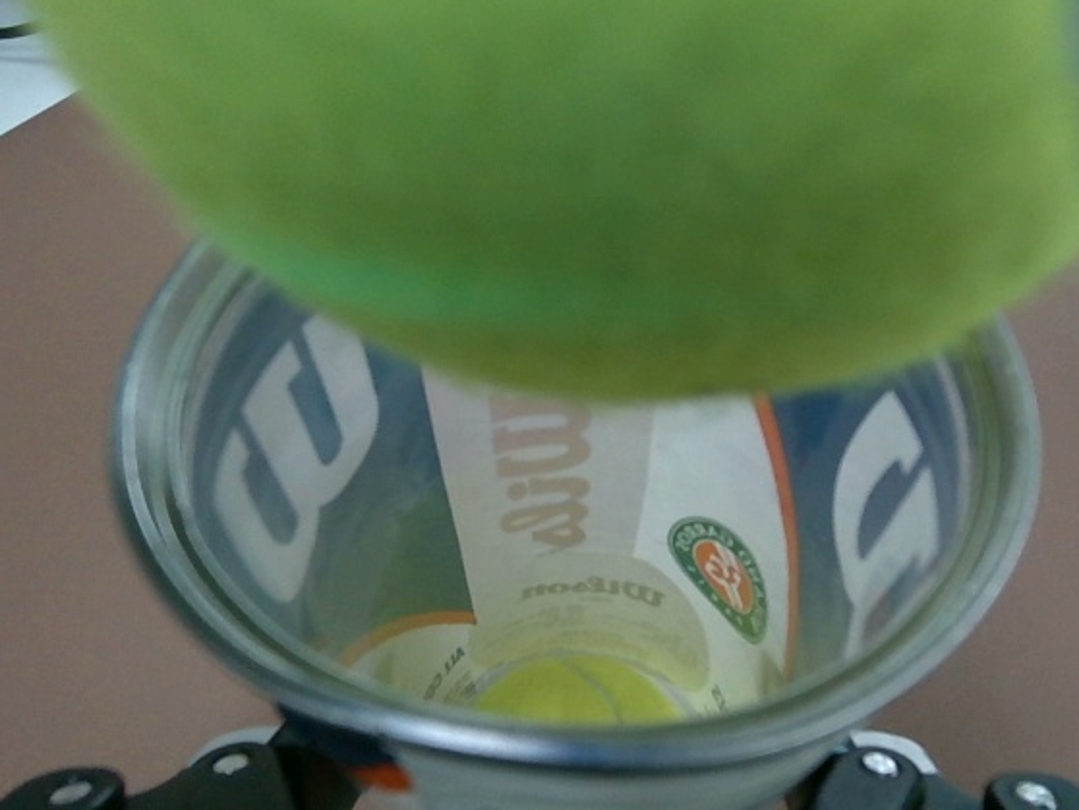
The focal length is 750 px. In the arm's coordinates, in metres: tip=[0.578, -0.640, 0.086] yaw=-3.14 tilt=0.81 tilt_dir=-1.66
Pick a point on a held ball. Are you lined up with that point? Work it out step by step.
Held ball: at (619, 138)
Going straight down, the gripper lands at: (568, 800)
Gap right in the picture ≈ 0.000 m
Gap up in the picture ≈ 0.019 m
Picture right, in the arm's axes = (cos(yaw), sin(yaw)) = (cos(-3.14), sin(-3.14)) = (-1.000, -0.002)
Picture up, in the arm's axes = (-sin(yaw), cos(yaw)) = (0.002, -1.000)
Move = gap right × picture right + gap up × picture up = 0.000 × (-1.000, -0.002) + 0.019 × (0.002, -1.000) = (0.000, -0.019) m
Goal = tip + move = (0.578, -0.640) + (0.000, -0.019) = (0.578, -0.659) m
Distance to move = √(0.000² + (-0.019)²) = 0.019 m
Lined up (within 0.02 m)? 0.019 < 0.02, so yes
